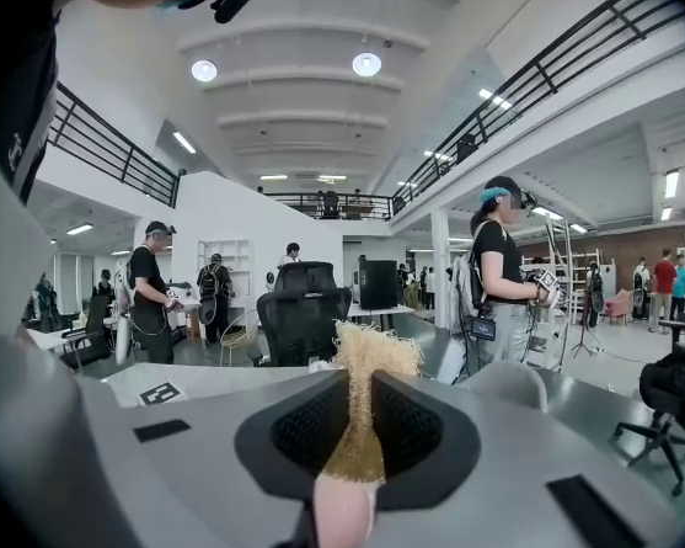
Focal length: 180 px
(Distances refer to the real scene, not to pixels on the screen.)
The Euclidean distance from the point at [252, 141] to the point at [417, 413] measures 6.89 m.
The Euclidean distance from the point at [261, 393] to the point at [332, 222] measures 5.33 m.
The Euclidean distance from the point at [423, 123] to the point at [285, 174] measures 4.51 m.
Ranking the point at [261, 393] and the point at [423, 123] by depth, the farther comes out as the point at [423, 123].
The image puts the point at [417, 413] at a depth of 0.06 m.
The estimated depth of the point at [332, 222] from the camera is 5.17 m.
